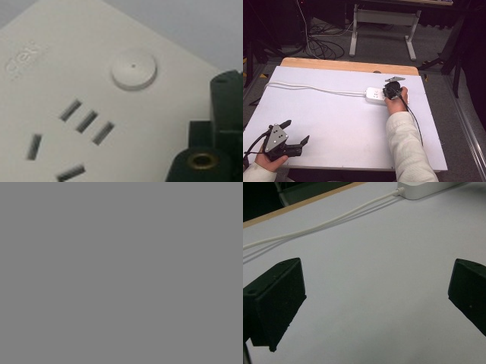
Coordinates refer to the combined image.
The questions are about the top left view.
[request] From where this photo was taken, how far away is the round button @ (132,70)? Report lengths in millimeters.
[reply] 116 millimeters.
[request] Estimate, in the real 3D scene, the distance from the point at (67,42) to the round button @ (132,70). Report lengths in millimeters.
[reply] 25 millimeters.
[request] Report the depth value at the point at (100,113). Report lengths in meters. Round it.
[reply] 0.11 meters.
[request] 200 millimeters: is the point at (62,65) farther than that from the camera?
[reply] No.
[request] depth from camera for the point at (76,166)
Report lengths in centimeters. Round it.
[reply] 10 centimeters.
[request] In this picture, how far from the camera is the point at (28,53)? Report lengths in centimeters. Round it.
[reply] 12 centimeters.
